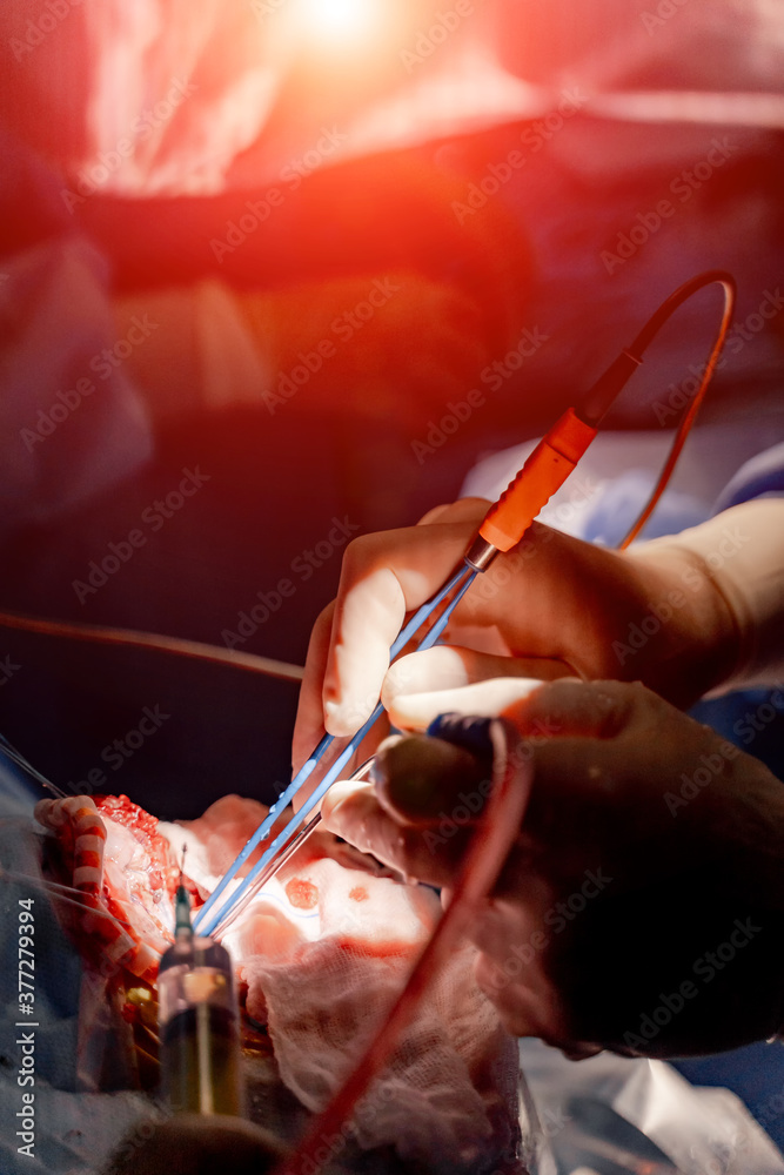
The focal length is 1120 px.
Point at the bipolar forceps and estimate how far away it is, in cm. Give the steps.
Pixel: (453, 592)
Edges: (203, 931), (631, 362)
Apparent size = √((631 − 203)² + (931 − 362)²) = 712 px
True size ≈ 23.0 cm
Depth = focal length × true size / apparent size = 1120 × 23.0 / 712 = 36.2 cm
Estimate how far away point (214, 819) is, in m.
0.431
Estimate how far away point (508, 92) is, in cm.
37.7
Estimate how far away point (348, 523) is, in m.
0.425
